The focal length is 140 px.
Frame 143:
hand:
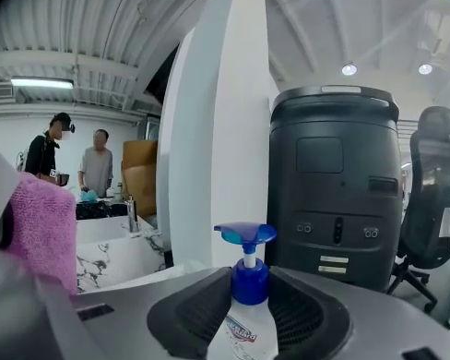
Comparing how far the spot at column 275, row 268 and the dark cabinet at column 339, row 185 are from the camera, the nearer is the spot at column 275, row 268.
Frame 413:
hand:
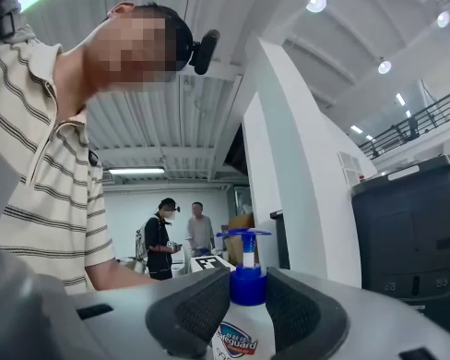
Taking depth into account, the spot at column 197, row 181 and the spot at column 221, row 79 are 2.972 metres apart.
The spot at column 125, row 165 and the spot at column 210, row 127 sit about 2.169 metres from each other.
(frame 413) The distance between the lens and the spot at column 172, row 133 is 2.450 metres.
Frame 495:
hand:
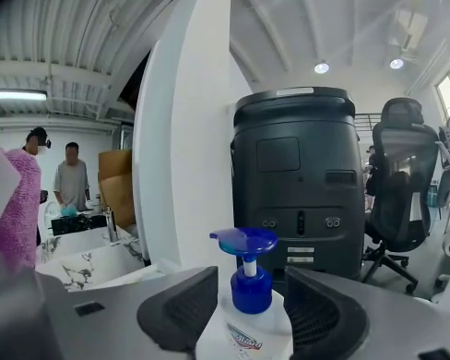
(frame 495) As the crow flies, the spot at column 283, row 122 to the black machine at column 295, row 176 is 0.200 metres.
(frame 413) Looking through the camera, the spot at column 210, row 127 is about 2.391 metres away.
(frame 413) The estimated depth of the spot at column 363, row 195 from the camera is 0.424 metres.
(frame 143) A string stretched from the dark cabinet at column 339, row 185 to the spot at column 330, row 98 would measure 0.286 metres.
